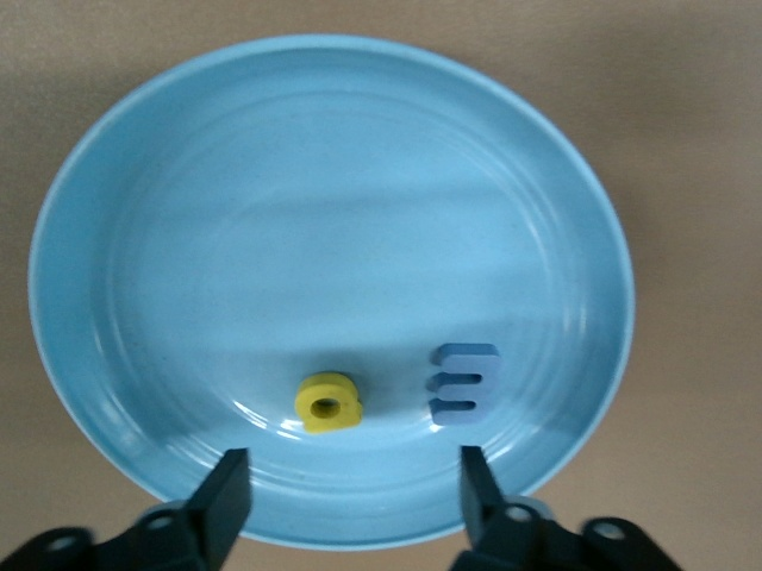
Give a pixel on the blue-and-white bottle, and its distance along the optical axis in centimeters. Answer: Can't see any blue-and-white bottle
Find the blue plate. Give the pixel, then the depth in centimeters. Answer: (x=332, y=214), 15.4 centimeters
